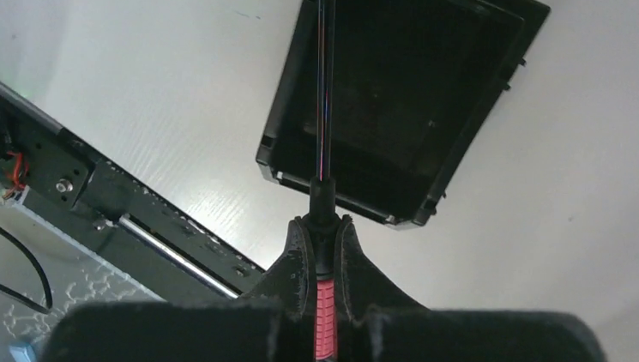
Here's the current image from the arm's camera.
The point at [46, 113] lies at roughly 13 inches from the camera.
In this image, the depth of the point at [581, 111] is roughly 11 inches.
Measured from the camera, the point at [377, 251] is 14 inches away.
